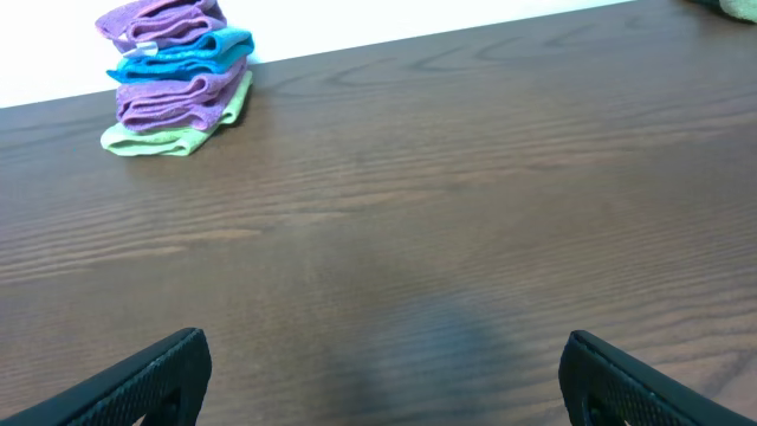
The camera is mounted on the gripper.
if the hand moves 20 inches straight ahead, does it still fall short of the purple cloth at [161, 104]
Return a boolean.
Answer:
false
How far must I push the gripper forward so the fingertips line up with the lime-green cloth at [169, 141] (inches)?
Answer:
12.7 inches
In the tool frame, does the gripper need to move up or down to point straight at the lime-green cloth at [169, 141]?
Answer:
down
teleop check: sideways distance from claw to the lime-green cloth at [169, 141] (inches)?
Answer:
left 8.8 inches
